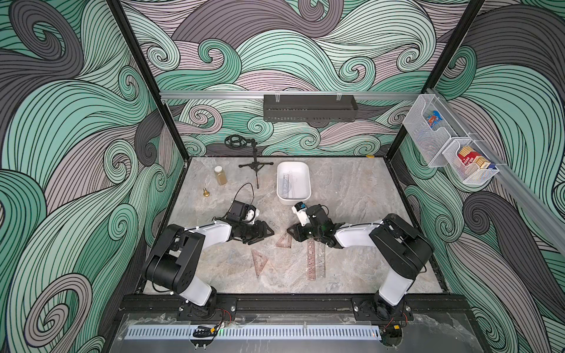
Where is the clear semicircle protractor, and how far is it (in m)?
(286, 184), 1.107 m
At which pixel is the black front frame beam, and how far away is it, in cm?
(122, 303), 76.3 cm
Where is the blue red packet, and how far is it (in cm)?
(433, 119), 85.3 cm
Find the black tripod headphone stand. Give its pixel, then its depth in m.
(237, 142), 0.970 m
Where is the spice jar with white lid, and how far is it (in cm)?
(222, 180), 108.7 cm
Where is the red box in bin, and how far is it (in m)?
(469, 157), 0.666 m
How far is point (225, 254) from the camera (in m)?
0.88
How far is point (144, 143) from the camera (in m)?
0.90
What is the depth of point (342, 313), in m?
0.74
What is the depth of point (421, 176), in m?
1.01
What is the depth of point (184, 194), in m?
1.07
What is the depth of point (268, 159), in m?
1.23
